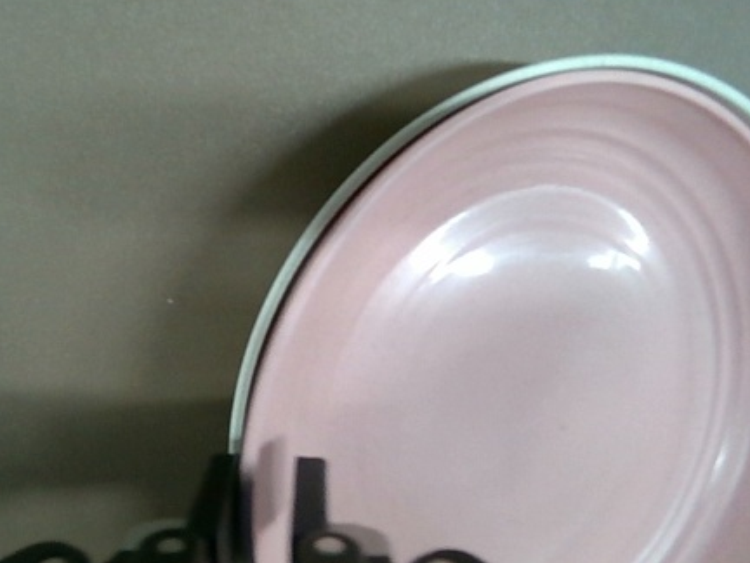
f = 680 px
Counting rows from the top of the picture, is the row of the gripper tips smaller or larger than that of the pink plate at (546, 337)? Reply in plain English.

The row number is larger for the gripper tips.

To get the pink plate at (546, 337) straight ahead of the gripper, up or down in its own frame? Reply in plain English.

Go up.

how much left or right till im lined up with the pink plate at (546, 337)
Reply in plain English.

I'd say 0.070 meters right.

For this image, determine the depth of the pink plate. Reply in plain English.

0.171 meters from the camera.

